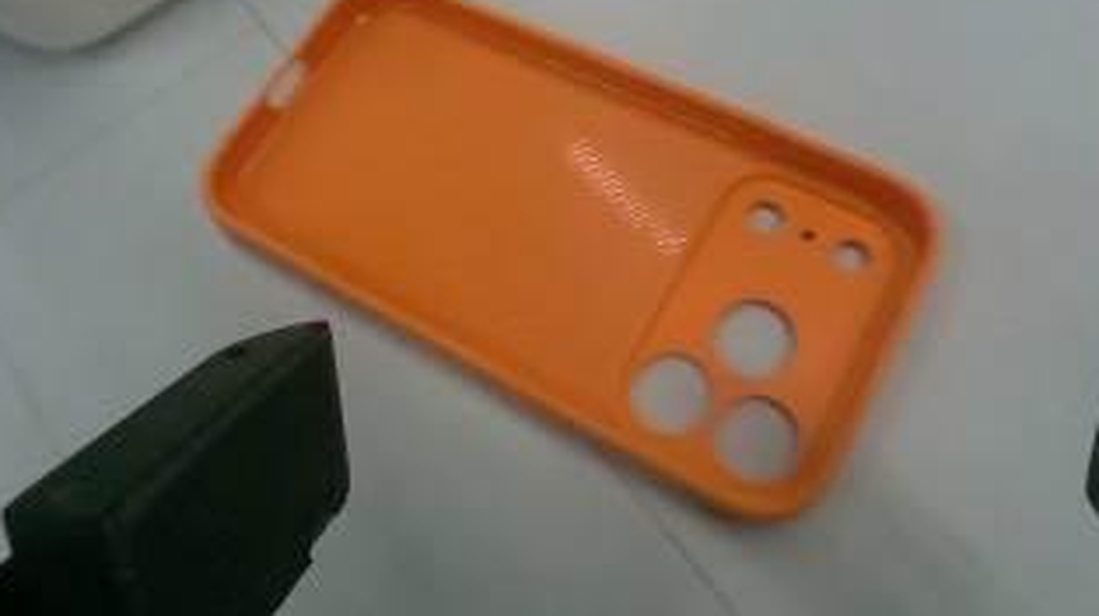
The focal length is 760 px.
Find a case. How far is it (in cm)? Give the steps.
Position in the image: (572, 313)
Opposite edges: (276, 77), (880, 379)
Size in pixels = √((880 − 276)² + (379 − 77)²) = 675 px
True size ≈ 15.6 cm
Depth = focal length × true size ÷ size in pixels = 760 × 15.6 ÷ 675 = 17.6 cm
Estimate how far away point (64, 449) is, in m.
0.164
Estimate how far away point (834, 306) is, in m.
0.160
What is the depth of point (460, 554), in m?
0.151
